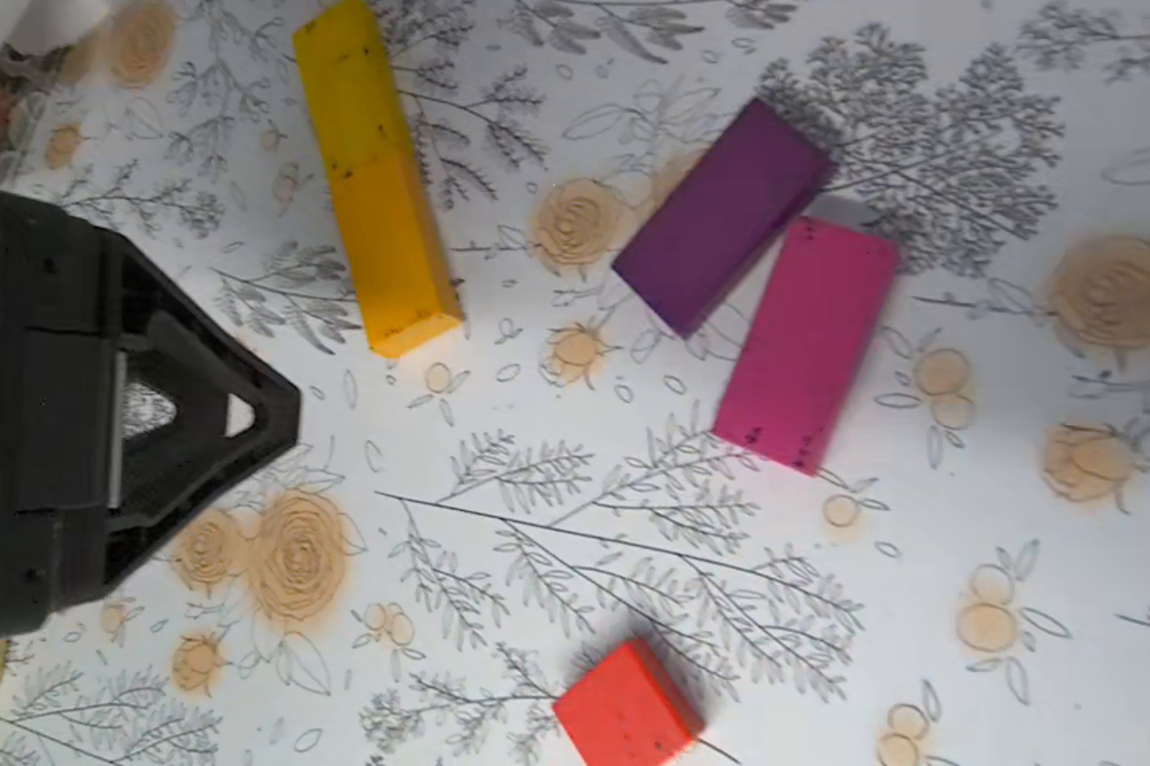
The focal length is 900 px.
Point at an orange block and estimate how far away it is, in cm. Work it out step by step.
Pixel: (628, 719)
Opposite edges: (580, 752), (671, 684)
Apparent size = sqrt((671 - 580)**2 + (752 - 684)**2) = 114 px
Physical size ~ 3.1 cm
Distance = focal length * physical size / apparent size = 900 * 3.1 / 114 = 24.5 cm
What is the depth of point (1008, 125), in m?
0.24
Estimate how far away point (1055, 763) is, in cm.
21.6
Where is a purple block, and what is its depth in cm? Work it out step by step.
Pixel: (762, 171)
Opposite edges: (679, 182), (758, 251)
Apparent size = sqrt((758 - 679)**2 + (251 - 182)**2) = 105 px
Physical size ~ 2.9 cm
Distance = focal length * physical size / apparent size = 900 * 2.9 / 105 = 24.9 cm
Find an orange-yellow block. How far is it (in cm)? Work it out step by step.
Pixel: (377, 188)
Opposite edges: (324, 11), (419, 343)
Apparent size = sqrt((419 - 324)**2 + (343 - 11)**2) = 345 px
Physical size ~ 12.3 cm
Distance = focal length * physical size / apparent size = 900 * 12.3 / 345 = 32.1 cm
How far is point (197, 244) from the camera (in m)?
0.36
